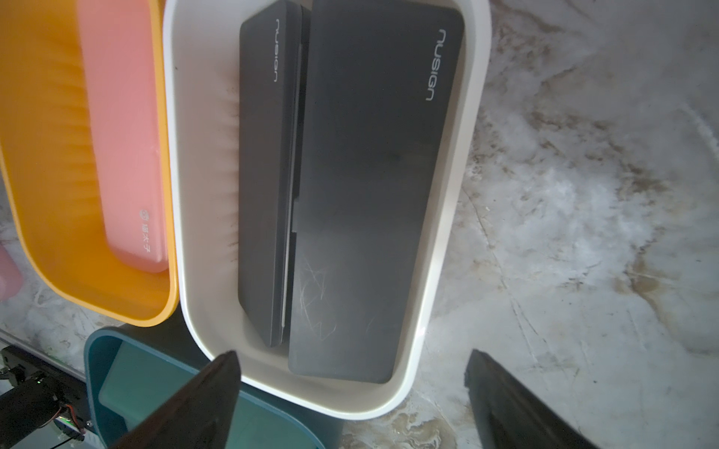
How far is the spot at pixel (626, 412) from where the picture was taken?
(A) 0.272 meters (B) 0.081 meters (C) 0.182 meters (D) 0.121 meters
C
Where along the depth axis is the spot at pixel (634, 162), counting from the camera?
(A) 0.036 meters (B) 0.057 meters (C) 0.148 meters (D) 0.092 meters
C
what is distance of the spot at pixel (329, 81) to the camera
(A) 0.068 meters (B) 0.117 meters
B
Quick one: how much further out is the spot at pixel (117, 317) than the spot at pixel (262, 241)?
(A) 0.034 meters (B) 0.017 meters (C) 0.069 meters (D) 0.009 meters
A
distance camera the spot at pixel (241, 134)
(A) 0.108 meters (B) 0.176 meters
B
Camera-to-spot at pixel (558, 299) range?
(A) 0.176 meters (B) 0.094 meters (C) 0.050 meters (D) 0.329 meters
A
